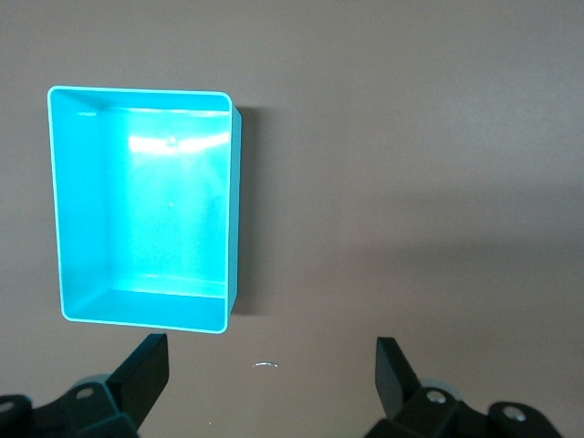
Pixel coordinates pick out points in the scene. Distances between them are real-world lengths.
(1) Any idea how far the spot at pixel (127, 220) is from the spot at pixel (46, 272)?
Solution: Around 0.174 m
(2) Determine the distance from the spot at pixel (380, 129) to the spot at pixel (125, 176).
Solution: Around 0.407 m
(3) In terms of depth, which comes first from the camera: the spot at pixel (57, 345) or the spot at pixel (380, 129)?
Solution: The spot at pixel (380, 129)
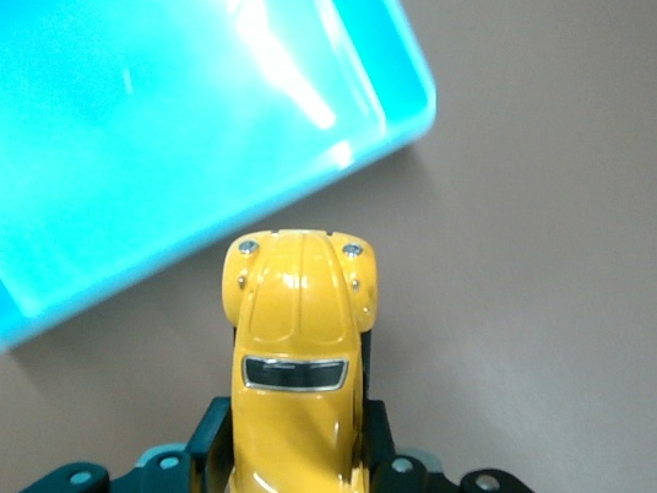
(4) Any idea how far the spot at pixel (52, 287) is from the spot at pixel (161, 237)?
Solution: Around 0.089 m
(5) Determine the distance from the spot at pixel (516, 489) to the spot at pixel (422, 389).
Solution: Around 0.256 m
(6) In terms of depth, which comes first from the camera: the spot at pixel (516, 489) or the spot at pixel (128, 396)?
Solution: The spot at pixel (516, 489)
